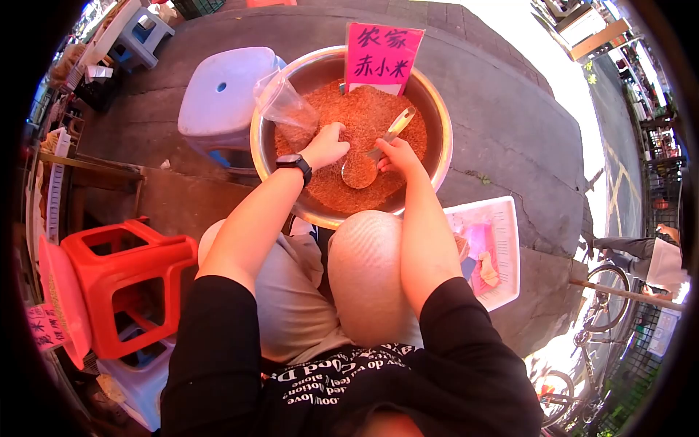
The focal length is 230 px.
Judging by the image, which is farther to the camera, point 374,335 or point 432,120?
point 432,120

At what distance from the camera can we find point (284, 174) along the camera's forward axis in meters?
0.30

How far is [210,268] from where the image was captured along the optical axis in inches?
7.58

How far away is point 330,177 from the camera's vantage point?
0.47 meters

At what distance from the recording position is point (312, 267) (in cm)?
51.4

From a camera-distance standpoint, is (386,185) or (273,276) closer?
(273,276)

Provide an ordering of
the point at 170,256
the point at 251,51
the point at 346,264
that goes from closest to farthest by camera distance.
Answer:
the point at 346,264 → the point at 251,51 → the point at 170,256

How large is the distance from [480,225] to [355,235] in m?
0.58

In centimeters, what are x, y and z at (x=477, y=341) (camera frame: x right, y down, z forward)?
(12.1, 12.0, 17.3)

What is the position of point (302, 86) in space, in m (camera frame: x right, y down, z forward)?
(-0.135, -0.345, 0.496)

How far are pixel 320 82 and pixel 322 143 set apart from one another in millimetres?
284

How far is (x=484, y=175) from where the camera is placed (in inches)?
34.76

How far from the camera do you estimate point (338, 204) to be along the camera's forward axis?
1.554 ft

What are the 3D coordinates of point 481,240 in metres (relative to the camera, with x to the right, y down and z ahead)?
(0.438, 0.074, 0.688)

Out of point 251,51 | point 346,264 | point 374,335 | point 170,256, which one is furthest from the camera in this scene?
point 170,256

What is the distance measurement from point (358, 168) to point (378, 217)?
0.621ft

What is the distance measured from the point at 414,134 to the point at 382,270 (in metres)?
0.35

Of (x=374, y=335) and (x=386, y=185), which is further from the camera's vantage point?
(x=386, y=185)

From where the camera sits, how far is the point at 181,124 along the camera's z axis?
1.282 ft

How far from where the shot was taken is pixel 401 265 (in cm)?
28.1

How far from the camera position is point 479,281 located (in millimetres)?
689

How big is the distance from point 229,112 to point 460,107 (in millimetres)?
923

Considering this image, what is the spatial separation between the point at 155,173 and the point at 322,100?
0.69 meters
